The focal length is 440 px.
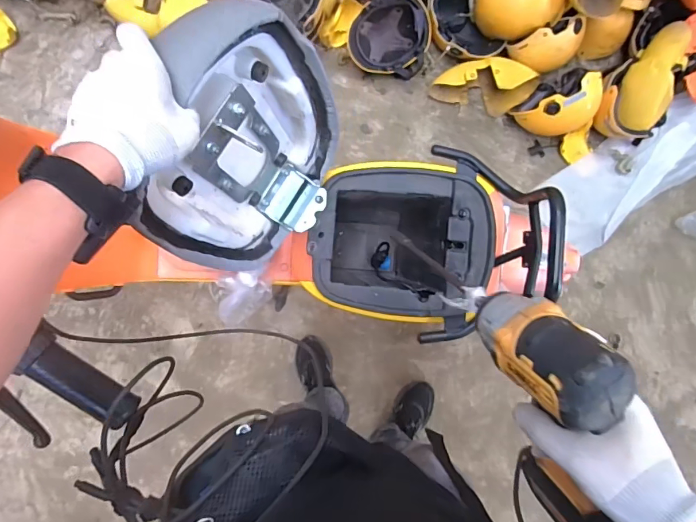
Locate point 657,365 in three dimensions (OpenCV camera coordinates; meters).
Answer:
(0.972, 0.327, 1.378)

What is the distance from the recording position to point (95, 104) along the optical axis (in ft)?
1.068

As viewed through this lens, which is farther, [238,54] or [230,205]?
[230,205]

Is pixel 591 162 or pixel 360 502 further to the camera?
pixel 591 162

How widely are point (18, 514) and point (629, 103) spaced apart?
2199 millimetres

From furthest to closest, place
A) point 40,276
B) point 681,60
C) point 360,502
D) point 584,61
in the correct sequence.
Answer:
1. point 584,61
2. point 681,60
3. point 360,502
4. point 40,276

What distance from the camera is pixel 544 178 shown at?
4.807ft

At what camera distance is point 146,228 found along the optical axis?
1.373ft

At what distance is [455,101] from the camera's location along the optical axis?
1449mm

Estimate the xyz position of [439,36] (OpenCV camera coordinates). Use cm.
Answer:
(29.4, -71.7, 136.9)

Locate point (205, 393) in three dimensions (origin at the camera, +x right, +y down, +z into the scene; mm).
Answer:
(-417, 388, 1303)

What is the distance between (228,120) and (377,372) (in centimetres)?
104.5

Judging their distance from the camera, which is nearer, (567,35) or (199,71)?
(199,71)

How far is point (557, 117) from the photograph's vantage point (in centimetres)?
129.7

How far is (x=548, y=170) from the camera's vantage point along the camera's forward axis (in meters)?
1.468

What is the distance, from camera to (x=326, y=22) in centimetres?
138.3

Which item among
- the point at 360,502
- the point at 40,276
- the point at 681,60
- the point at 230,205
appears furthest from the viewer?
the point at 681,60

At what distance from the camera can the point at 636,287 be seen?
1408mm

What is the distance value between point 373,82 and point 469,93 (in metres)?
0.326

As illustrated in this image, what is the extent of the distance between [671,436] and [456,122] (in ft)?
4.008

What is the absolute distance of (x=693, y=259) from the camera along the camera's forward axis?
57.28 inches

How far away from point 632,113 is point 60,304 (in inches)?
72.84

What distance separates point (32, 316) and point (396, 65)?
1345 millimetres
